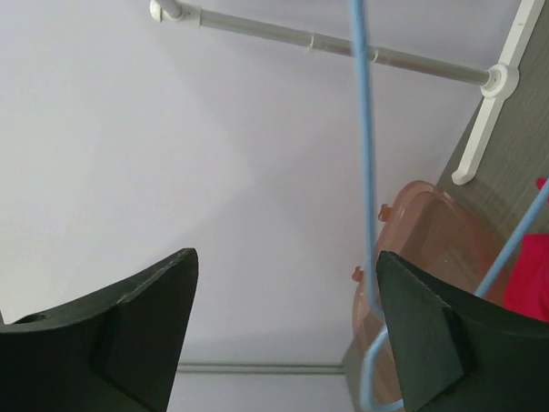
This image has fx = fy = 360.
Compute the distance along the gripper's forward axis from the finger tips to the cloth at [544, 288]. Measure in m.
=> 0.132
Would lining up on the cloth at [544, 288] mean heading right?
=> Yes.
